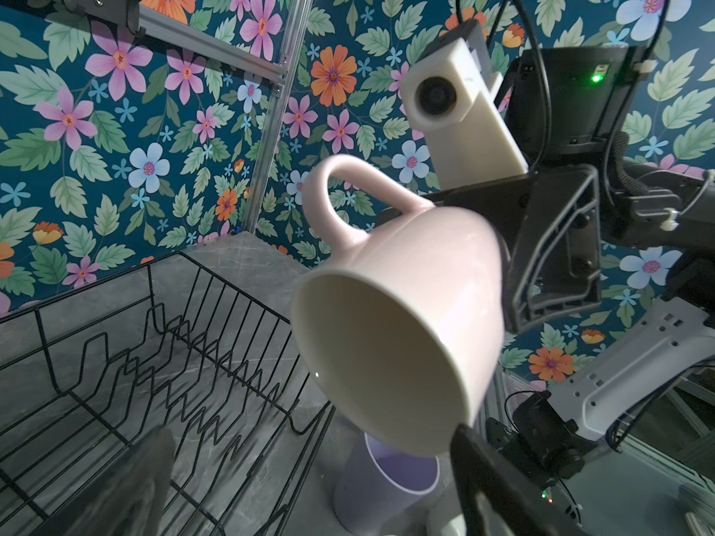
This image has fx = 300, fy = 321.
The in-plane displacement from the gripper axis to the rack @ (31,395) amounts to 33.5 cm left and 19.7 cm down.
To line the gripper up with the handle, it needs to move 1.4 cm right.
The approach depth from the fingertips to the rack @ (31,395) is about 20.2 cm.
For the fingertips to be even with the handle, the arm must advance 6.8 cm.
